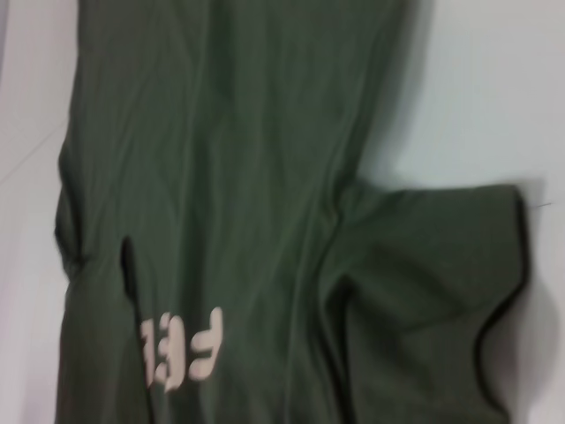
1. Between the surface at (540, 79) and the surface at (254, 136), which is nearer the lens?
the surface at (540, 79)
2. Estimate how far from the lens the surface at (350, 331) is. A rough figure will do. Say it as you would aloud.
twenty-nine centimetres
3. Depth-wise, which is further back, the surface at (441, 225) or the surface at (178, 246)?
the surface at (178, 246)
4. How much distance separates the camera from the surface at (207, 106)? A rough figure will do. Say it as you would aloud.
forty-five centimetres
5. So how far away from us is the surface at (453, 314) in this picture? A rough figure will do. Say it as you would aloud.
twenty-five centimetres
